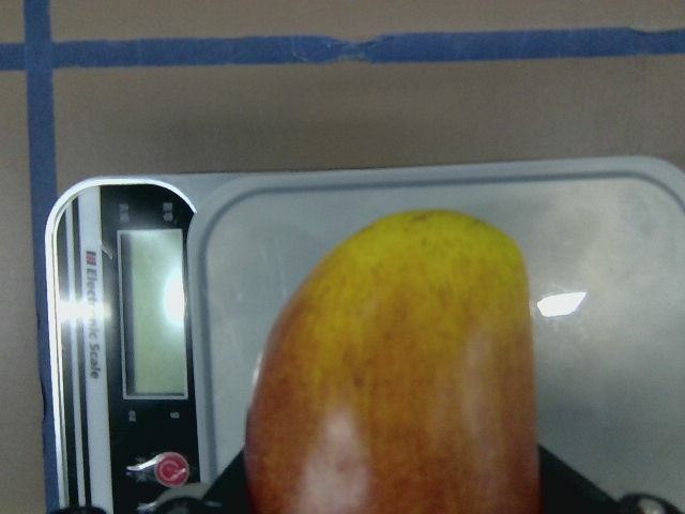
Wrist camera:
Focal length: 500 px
Do we move right or left to line up with the scale at column 174, row 270? Tell me briefly.

From what I can see, left.

Report the depth value at the scale at column 174, row 270. Round it. Tell me briefly.

Depth: 16 centimetres.

which way in the cam pic up or down so the jaws face the scale at column 174, row 270
Answer in a sentence.

I'd say up.

